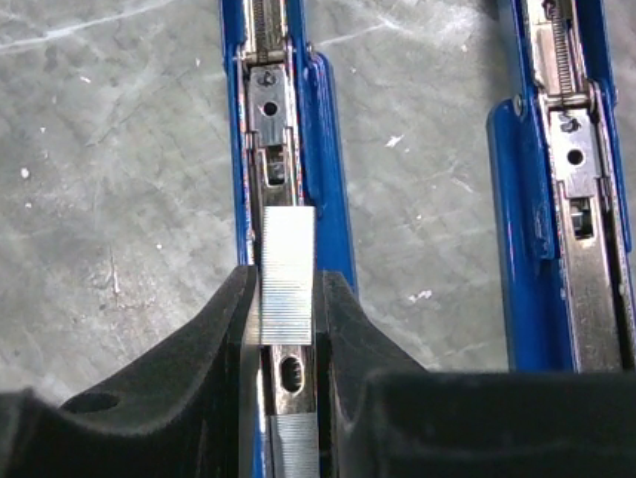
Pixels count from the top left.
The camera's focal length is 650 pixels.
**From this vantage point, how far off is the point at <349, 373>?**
Roughly 8.4 centimetres.

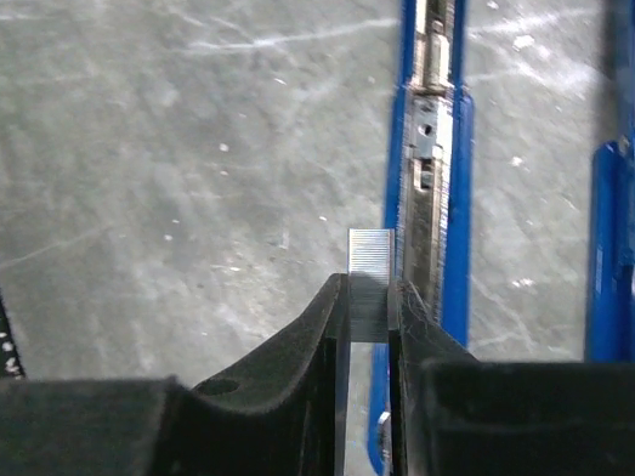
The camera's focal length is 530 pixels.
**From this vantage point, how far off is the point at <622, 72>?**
Roughly 17.5 centimetres.

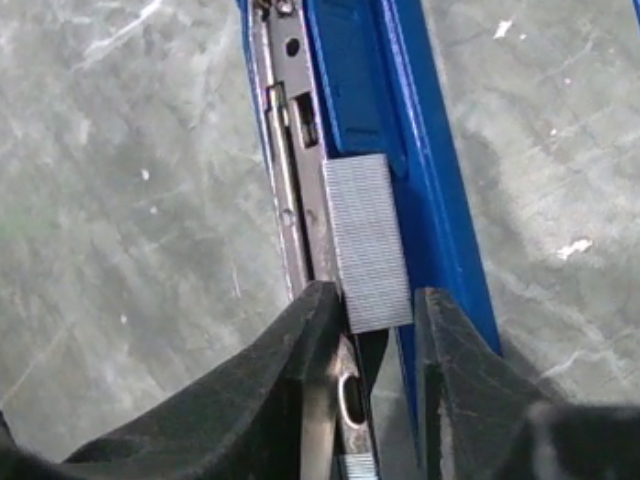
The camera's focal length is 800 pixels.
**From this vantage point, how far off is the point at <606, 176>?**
Roughly 14.4 centimetres.

